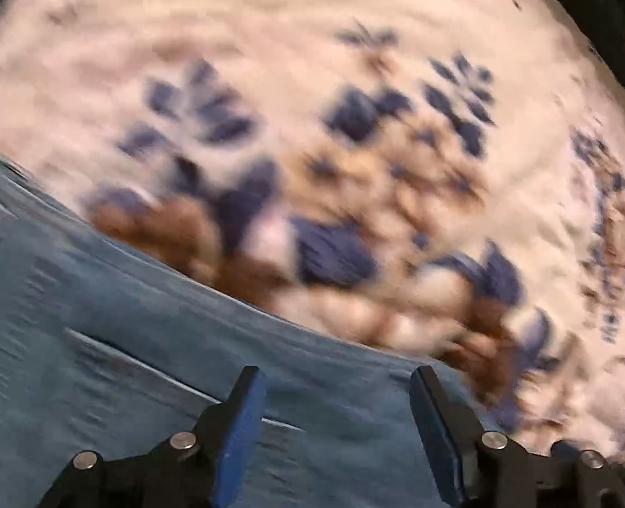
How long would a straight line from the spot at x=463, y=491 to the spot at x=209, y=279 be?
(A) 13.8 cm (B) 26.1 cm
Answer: A
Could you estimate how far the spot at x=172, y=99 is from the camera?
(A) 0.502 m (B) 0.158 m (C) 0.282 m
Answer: B
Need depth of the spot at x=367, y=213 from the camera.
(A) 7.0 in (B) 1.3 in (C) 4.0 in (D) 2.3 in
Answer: A
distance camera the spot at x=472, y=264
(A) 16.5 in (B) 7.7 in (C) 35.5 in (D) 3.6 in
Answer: B
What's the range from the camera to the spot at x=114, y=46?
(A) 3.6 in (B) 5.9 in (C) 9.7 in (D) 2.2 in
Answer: B
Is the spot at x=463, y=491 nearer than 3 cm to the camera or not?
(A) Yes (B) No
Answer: B
